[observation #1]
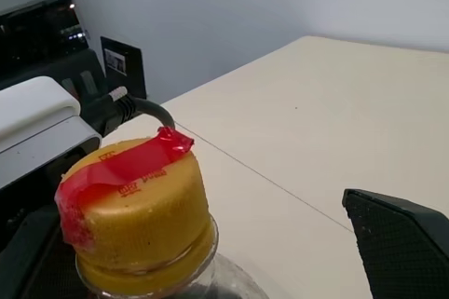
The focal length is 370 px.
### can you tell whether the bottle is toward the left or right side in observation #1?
left

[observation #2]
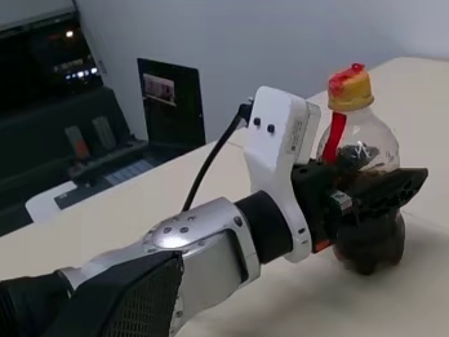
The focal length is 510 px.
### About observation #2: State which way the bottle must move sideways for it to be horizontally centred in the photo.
left

